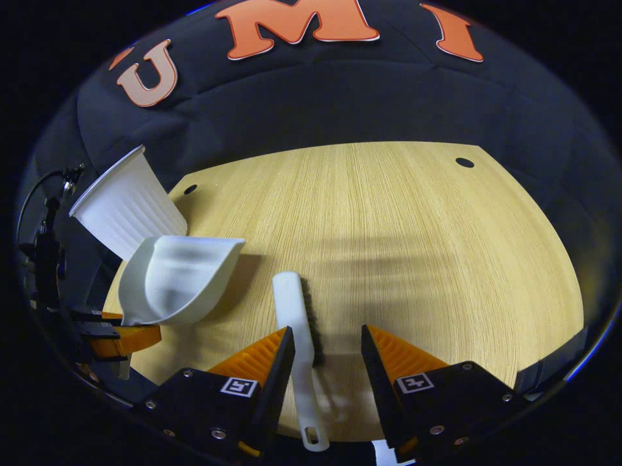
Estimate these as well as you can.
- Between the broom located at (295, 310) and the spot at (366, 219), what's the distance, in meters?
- Roughly 0.196 m in a straight line.
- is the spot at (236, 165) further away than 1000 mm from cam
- No
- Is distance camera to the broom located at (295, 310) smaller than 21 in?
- Yes
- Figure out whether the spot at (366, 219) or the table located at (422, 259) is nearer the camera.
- The table located at (422, 259) is closer to the camera.
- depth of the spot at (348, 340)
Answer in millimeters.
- 205 mm from the camera.
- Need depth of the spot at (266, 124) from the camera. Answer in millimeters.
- It's about 484 mm away.
